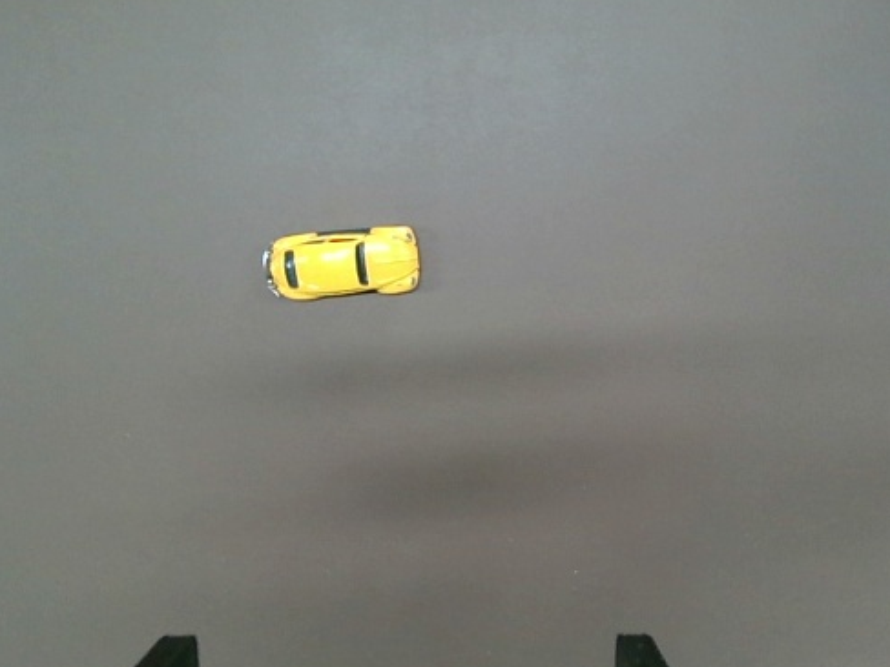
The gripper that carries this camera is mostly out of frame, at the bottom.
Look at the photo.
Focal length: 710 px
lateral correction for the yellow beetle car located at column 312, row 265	Left
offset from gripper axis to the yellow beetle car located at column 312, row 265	8.7cm left, then 11.3cm up
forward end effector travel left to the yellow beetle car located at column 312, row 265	33.0cm
